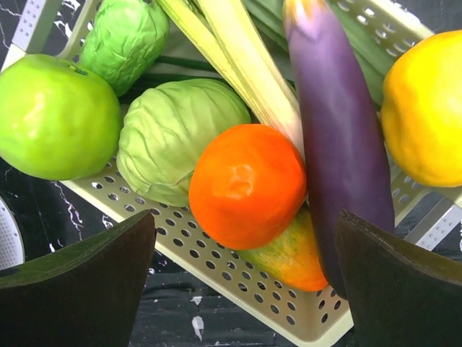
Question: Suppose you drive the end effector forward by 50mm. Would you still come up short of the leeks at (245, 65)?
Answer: Yes

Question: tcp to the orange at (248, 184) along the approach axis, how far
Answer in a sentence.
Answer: In the pointing direction, the distance still to close between the jaws and the orange at (248, 184) is 19mm.

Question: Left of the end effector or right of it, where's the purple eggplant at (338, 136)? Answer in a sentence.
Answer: To line up with the purple eggplant at (338, 136), the gripper must shift right.

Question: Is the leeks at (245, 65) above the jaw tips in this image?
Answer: Yes.

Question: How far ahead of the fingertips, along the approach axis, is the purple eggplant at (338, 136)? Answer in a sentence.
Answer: In the pointing direction, the distance still to close between the jaws and the purple eggplant at (338, 136) is 40mm.

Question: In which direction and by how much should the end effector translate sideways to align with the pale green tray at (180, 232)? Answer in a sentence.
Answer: The left-right offset of the pale green tray at (180, 232) with respect to the end effector is 51mm left.

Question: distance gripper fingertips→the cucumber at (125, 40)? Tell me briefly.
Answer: Straight-line range from the fingertips to the cucumber at (125, 40): 128mm.

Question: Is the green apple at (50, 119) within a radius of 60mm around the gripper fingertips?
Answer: No

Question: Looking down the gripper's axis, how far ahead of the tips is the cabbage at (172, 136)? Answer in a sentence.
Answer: The remaining forward travel before the fingers are even with the cabbage at (172, 136) is 54mm.

